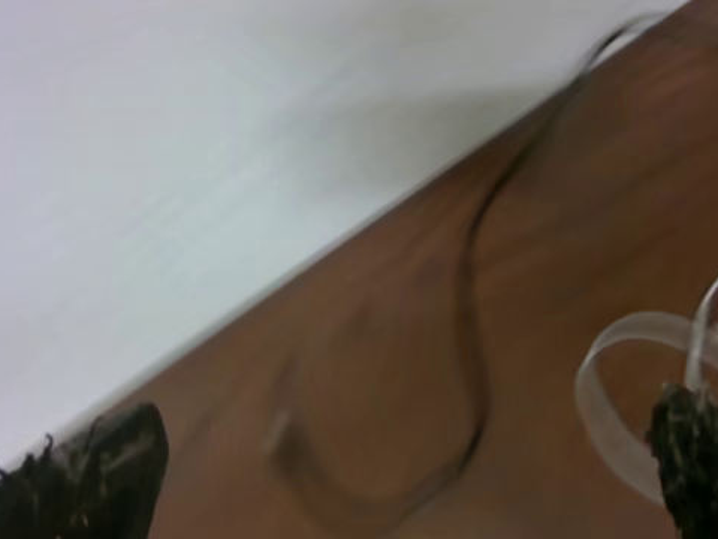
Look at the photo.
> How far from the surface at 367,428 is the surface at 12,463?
around 36.9 cm
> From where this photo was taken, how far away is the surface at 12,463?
around 49.8 cm
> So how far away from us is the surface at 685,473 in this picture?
around 8.0 cm
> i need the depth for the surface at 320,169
around 36.8 cm
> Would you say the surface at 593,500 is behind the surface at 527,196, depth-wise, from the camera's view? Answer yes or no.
no
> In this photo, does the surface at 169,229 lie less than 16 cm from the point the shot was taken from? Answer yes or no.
no
